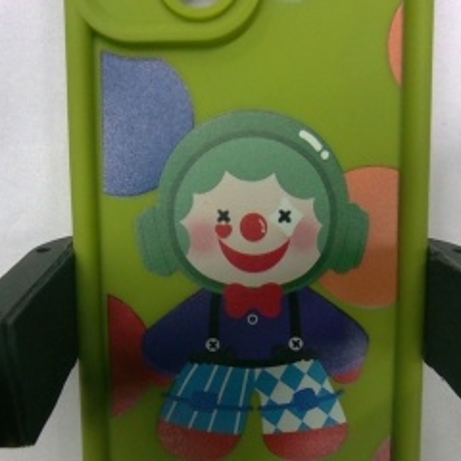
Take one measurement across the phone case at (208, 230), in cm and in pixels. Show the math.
True span ≈ 6.7 cm
Edge pixels: (73, 230), (425, 230)
Apparent span = 425 − 73 = 352 px
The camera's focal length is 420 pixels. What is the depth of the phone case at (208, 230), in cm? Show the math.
Depth = focal length × true span / apparent span = 420 × 6.7 / 352 = 8.0 cm
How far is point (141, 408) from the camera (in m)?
0.082
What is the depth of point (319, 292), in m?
0.081
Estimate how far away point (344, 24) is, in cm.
7.6
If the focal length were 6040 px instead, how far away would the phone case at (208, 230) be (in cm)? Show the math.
Depth = focal length × true span / apparent span = 6040 × 6.7 / 352 = 115.0 cm
